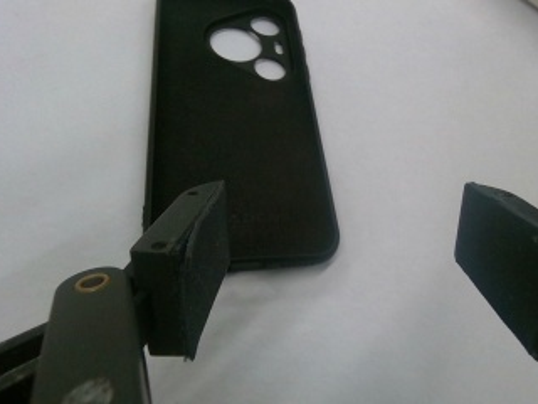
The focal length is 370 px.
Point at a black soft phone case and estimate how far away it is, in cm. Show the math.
Position in the image: (232, 125)
Edges: (150, 134), (318, 134)
Span in the image = 318 − 150 = 168 px
True span ≈ 8.2 cm
Depth = focal length × true span ÷ span in the image = 370 × 8.2 ÷ 168 = 18.1 cm
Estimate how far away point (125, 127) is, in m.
0.167
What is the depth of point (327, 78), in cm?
21.4
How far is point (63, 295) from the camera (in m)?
0.065
